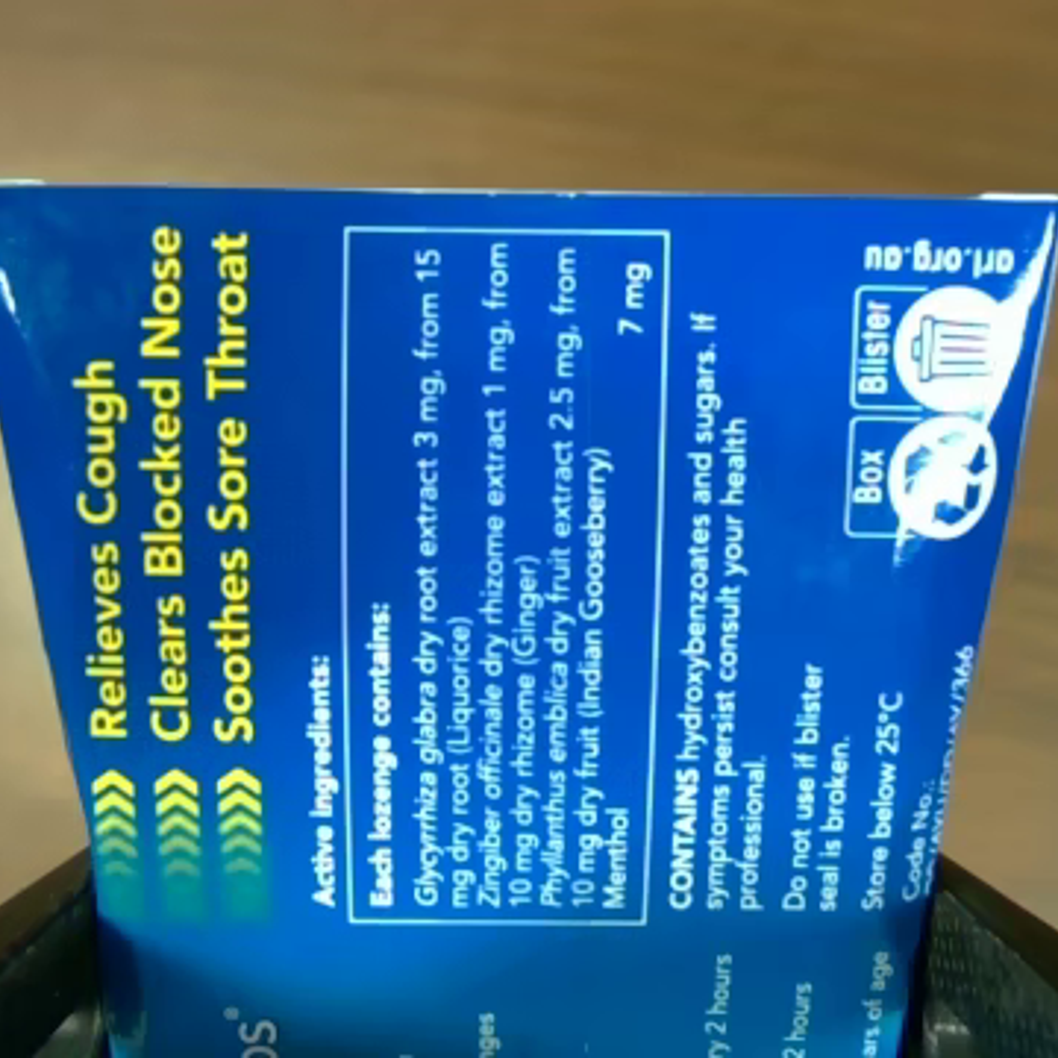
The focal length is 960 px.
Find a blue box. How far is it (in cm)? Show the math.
Location: (515, 474)
Edge pixels: (42, 618), (979, 631)
Apparent span = sqrt((979 - 42)**2 + (631 - 618)**2) = 937 px
Actual span ~ 7.9 cm
Distance from the camera = focal length * actual span / apparent span = 960 * 7.9 / 937 = 8.1 cm
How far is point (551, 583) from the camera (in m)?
0.080
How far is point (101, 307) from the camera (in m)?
0.075
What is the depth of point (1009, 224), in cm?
7.3
